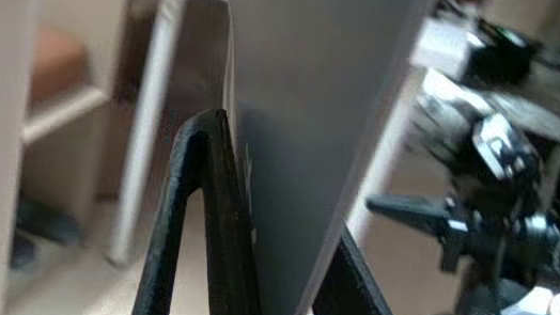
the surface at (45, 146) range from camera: 148 centimetres
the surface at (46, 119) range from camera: 124 centimetres
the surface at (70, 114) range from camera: 128 centimetres
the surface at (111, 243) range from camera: 159 centimetres
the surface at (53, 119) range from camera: 125 centimetres
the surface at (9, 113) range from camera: 61 centimetres
